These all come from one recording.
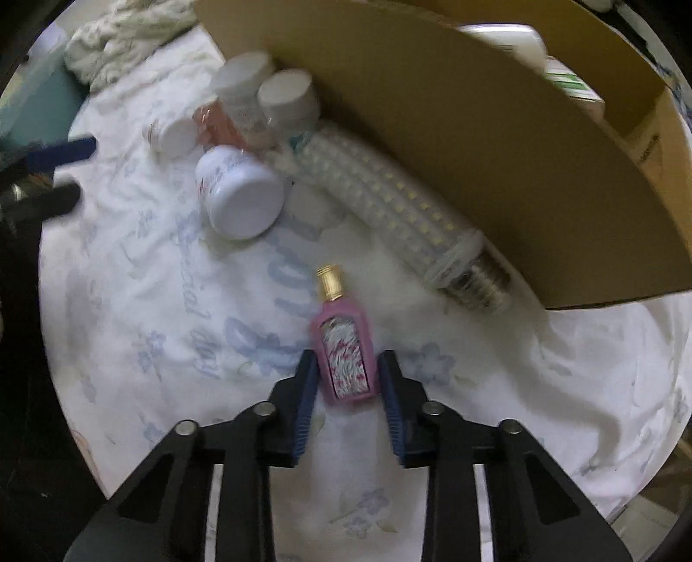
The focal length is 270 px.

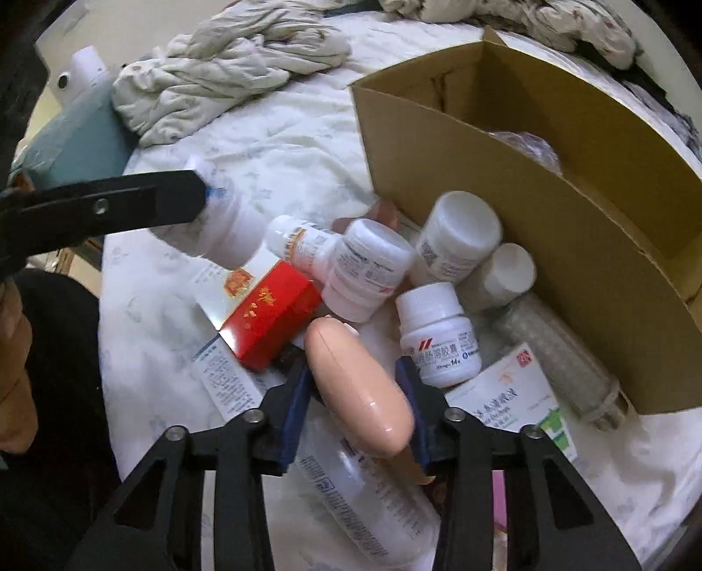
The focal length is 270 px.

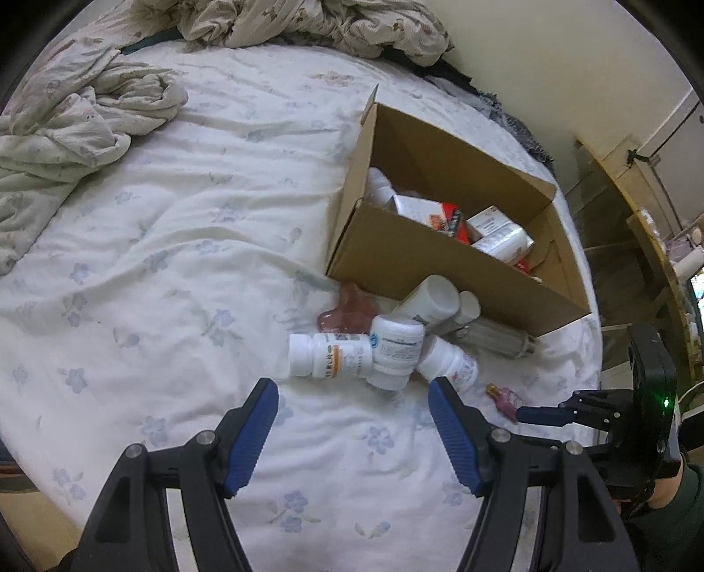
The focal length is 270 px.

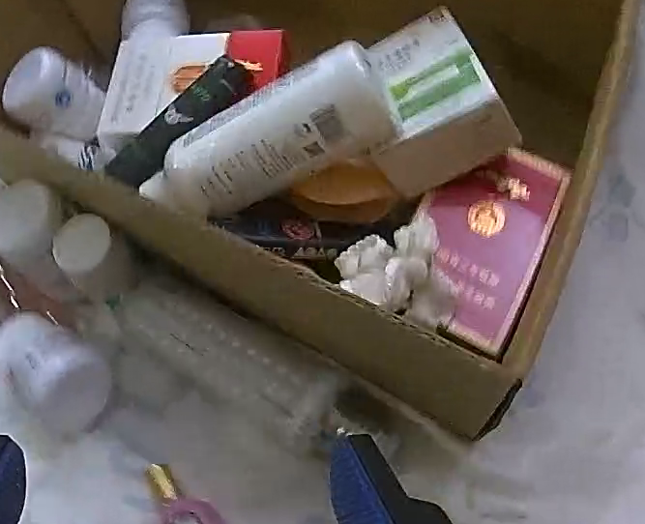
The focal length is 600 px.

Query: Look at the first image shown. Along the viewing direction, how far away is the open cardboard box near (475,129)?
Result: 6.2 cm.
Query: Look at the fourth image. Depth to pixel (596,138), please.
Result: 15.4 cm.
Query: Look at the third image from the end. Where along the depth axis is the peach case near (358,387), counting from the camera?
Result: 8.8 cm.
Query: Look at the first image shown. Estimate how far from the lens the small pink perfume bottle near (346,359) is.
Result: 10.7 cm.
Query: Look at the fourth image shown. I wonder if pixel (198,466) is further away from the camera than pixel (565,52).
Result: No.
